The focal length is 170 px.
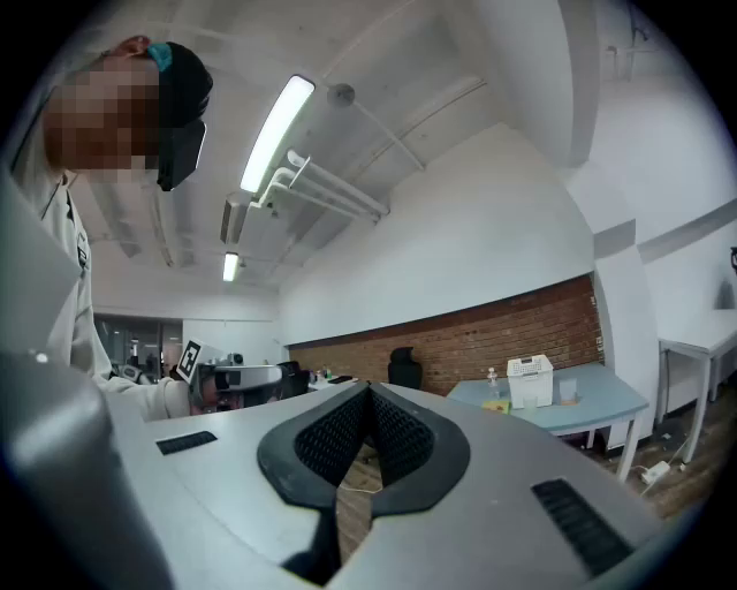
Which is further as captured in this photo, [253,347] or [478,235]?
[253,347]

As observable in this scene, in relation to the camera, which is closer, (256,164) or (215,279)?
(256,164)

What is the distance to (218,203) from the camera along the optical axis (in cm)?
167.1

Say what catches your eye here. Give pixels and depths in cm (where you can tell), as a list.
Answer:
- table [605, 405]
- basket [531, 382]
- bottle [494, 382]: 91.0 cm

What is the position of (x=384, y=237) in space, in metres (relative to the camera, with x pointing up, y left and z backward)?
(0.734, -0.208, -2.099)

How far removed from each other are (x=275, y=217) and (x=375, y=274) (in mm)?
1402

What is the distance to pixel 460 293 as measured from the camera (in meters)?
1.437

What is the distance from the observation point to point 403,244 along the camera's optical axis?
6.212 feet

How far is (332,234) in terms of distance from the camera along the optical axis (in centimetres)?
285.2

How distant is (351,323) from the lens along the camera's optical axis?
7.926 ft

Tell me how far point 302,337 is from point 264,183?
9.319ft

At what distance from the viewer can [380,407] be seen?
0.094 m

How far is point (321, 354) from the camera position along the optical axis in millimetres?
3158

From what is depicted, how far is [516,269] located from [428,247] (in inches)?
32.89

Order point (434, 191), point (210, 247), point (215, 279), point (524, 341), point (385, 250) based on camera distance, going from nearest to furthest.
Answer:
1. point (524, 341)
2. point (434, 191)
3. point (385, 250)
4. point (210, 247)
5. point (215, 279)

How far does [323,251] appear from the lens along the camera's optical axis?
310.8cm

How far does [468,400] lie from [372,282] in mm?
1615

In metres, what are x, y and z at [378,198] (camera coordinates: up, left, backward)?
(1.353, -0.150, -2.209)
